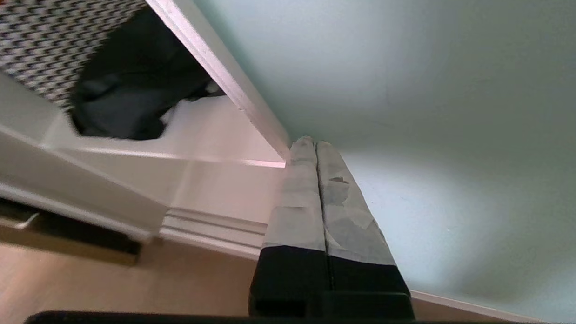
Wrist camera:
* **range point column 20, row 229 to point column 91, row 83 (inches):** 22
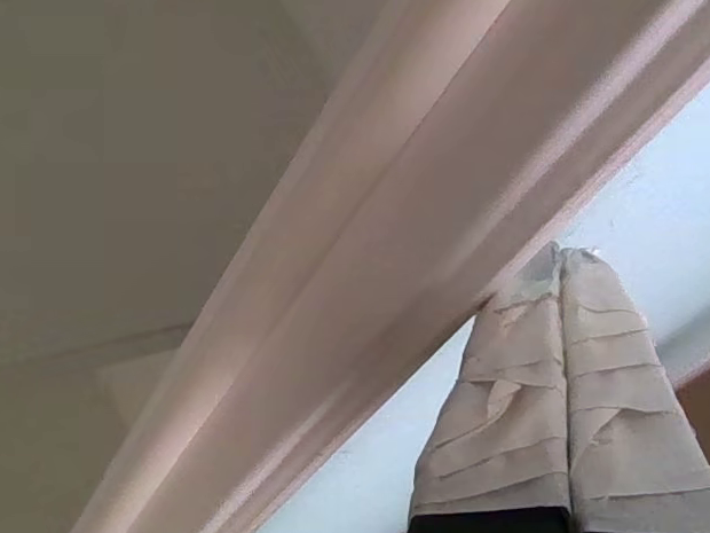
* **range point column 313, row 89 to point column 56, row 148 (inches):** 7
